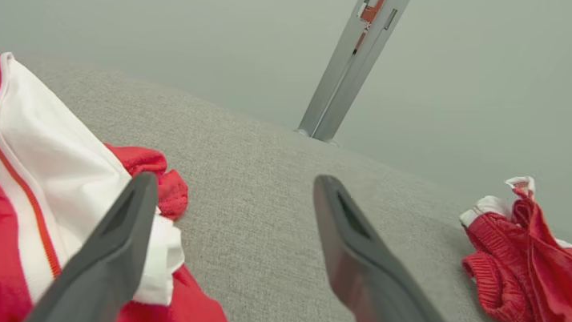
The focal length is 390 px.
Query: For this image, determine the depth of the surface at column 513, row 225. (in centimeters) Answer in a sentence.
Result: From where the picture was taken, the surface at column 513, row 225 is about 33.4cm away.
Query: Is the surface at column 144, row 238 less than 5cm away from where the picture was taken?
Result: No.
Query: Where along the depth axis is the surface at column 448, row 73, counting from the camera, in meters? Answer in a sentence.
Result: The camera is separated from the surface at column 448, row 73 by 0.741m.
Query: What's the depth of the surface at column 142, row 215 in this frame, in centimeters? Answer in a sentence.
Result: From where the picture was taken, the surface at column 142, row 215 is about 8.7cm away.
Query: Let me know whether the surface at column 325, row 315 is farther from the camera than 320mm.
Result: No.
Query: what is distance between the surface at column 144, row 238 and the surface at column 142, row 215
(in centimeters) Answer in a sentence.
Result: A string stretched from the surface at column 144, row 238 to the surface at column 142, row 215 would measure 0.5cm.
